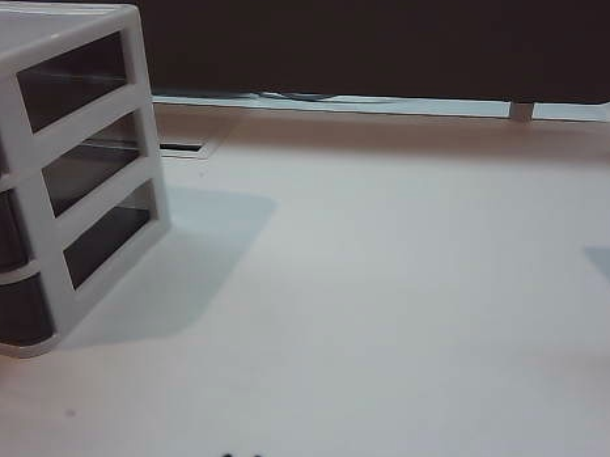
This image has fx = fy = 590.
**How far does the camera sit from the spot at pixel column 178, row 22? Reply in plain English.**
It's roughly 64.0 centimeters from the lens.

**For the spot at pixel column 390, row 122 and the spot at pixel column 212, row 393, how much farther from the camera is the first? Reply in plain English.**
33.9 centimeters farther.

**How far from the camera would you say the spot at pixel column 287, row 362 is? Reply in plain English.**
Approximately 31.8 centimeters.

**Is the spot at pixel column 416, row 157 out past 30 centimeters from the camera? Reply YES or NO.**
YES.

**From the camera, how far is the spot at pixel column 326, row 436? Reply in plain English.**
27.3 centimeters from the camera.

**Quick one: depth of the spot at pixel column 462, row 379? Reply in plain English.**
Around 30.4 centimeters.

